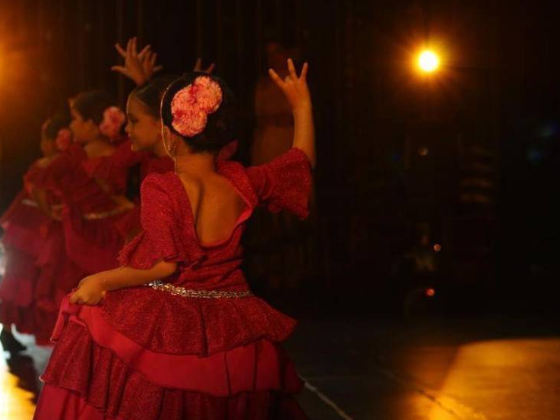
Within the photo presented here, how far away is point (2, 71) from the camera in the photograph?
513 inches

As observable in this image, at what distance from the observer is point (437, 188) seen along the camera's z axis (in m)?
12.0

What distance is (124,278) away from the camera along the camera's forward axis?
13.6 ft

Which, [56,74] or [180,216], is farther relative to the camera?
[56,74]

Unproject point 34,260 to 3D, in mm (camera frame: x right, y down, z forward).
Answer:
(-1787, 371, 9023)

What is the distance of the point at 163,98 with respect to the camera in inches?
169

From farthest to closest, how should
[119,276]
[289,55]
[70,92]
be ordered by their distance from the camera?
[70,92]
[289,55]
[119,276]

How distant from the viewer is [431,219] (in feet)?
39.0

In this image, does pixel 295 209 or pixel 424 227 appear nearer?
pixel 295 209

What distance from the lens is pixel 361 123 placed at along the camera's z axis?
12.4 meters

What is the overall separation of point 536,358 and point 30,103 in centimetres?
662

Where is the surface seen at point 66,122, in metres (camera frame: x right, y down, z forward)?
(-1.60, -0.65, 9.29)

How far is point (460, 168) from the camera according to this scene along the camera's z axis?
12.0 meters

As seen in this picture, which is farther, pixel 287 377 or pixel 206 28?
pixel 206 28

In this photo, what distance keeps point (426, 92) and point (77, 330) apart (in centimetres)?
832

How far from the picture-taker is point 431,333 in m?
9.82

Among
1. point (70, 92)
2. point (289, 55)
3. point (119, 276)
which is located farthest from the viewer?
point (70, 92)

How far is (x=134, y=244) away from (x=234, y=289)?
14.8 inches

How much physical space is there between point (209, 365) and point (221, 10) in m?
8.44

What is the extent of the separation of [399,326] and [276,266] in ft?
6.75

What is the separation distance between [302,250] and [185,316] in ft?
26.9

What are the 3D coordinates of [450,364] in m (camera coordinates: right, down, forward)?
(1.13, 1.02, 8.29)

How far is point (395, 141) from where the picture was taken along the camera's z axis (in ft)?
40.1
